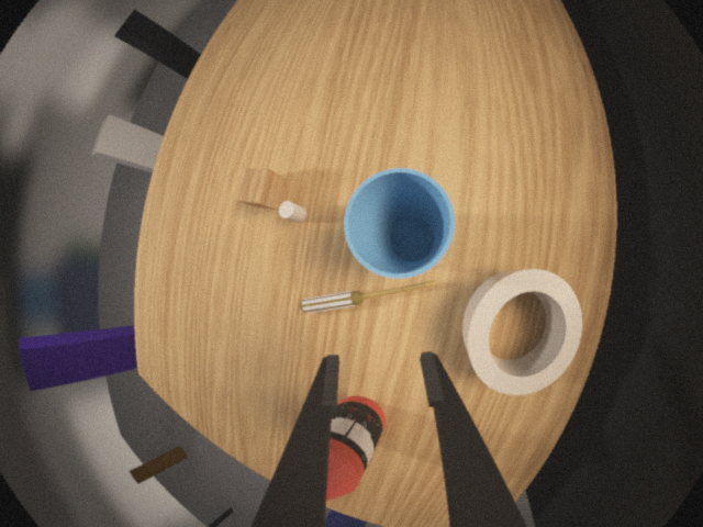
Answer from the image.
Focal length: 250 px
Aiming the tool tip at the cap at (292, 212) without moving forward requires 8.3 cm left and 1.9 cm up.
In the gripper's forward direction, the gap from the tips to the cup at (399, 223) measures 15.6 cm.
The block at (261, 188) has a depth from the camera of 27.0 cm.
From the hand camera's perspective, the bottle at (352, 443) is offset from the gripper centerline by 11.9 cm down.
